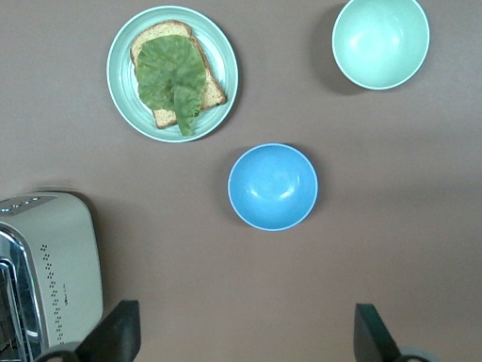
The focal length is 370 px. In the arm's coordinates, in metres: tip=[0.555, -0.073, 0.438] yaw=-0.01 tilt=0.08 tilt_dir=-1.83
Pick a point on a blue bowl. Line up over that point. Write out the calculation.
Blue bowl: pixel (273, 181)
Spot straight below the gripper: (270, 177)
Offset right in the picture ≈ 0.005 m
Offset up in the picture ≈ -0.006 m
Picture right, in the arm's axes = (cos(yaw), sin(yaw)) = (cos(-0.01), sin(-0.01)) = (1.000, -0.010)
Picture up, in the arm's axes = (-sin(yaw), cos(yaw)) = (0.010, 1.000)
Move = offset right · picture right + offset up · picture up = 0.005 · (1.000, -0.010) + (-0.006) · (0.010, 1.000) = (0.005, -0.006) m
Goal = tip + move = (0.555, -0.073) + (0.005, -0.006) = (0.560, -0.079) m
Length of the move = √(0.005² + (-0.006)²) = 0.008 m
Already lined up (within 0.02 m)? 0.008 < 0.02, so yes
